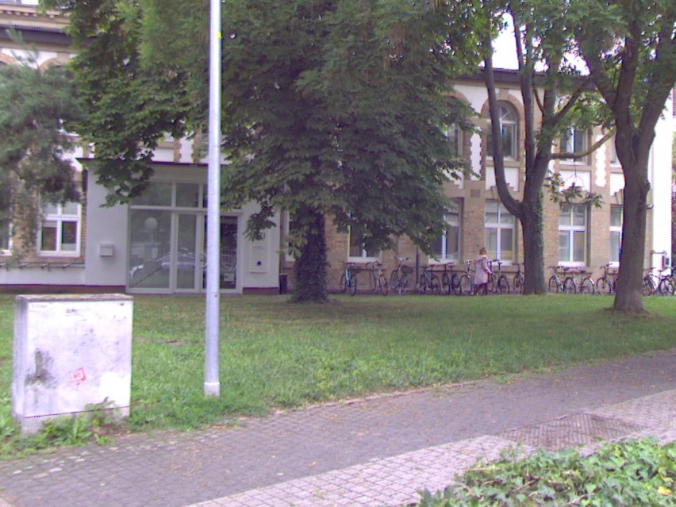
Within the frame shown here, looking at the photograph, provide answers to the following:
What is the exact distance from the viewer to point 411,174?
50.0 ft

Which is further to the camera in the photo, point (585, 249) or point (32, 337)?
point (585, 249)

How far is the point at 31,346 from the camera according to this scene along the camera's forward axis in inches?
227

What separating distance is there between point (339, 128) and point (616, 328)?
18.2ft

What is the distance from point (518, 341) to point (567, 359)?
1.28 metres

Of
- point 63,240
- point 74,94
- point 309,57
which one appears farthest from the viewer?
point 63,240

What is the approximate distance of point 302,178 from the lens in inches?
494

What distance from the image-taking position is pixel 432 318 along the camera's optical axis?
1403cm

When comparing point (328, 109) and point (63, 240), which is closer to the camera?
point (328, 109)

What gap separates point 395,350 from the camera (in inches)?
385

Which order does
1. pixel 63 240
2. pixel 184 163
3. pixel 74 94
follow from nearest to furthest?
pixel 74 94, pixel 184 163, pixel 63 240

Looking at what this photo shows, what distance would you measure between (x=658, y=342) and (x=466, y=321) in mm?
3416

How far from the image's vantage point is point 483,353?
9548mm

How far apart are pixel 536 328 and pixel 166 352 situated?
5.85 metres

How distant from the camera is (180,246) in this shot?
2534 centimetres

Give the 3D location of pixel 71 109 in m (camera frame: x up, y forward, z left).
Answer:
(3.15, 18.01, 6.03)

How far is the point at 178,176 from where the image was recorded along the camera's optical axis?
2333 cm

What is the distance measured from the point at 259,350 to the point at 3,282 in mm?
15299

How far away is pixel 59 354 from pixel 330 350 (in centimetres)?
438

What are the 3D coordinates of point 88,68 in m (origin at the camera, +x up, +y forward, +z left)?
(4.05, 18.02, 5.67)

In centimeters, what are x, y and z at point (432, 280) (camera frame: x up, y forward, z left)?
(-85, 2575, -309)

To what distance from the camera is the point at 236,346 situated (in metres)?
10.3

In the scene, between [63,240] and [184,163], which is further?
[63,240]
